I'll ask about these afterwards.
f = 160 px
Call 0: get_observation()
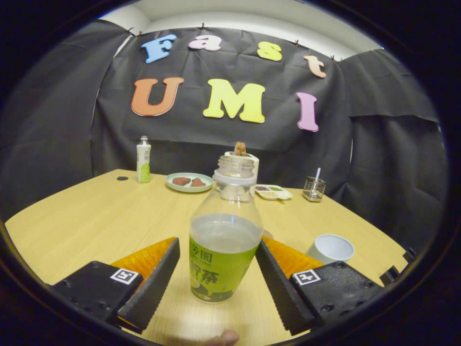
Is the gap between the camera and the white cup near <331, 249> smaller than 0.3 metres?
Yes
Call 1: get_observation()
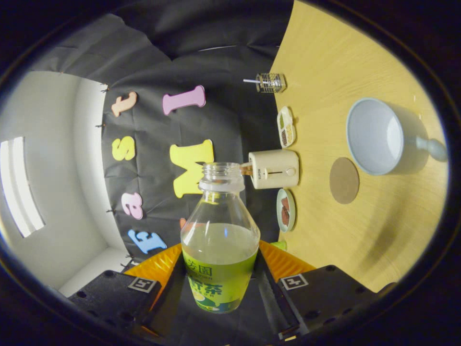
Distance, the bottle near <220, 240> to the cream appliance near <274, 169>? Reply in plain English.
Just about 0.430 metres.
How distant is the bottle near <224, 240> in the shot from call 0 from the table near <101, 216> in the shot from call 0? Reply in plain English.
The distance is about 0.330 metres.
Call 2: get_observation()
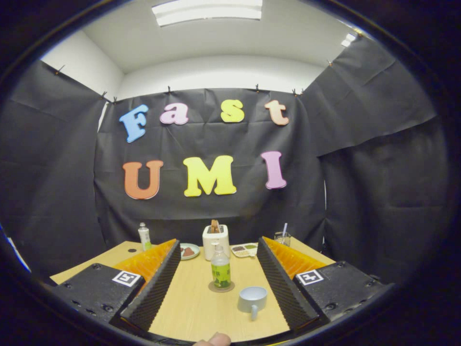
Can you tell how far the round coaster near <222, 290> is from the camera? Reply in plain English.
I'd say 0.359 metres.
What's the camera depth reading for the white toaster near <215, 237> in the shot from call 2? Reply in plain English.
I'd estimate 0.616 metres.
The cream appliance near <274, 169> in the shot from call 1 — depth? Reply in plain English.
It's 0.492 metres away.
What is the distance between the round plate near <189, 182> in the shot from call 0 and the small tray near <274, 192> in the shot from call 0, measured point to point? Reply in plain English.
Best guess: 0.348 metres.
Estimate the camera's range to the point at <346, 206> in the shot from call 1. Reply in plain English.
Around 0.250 metres.
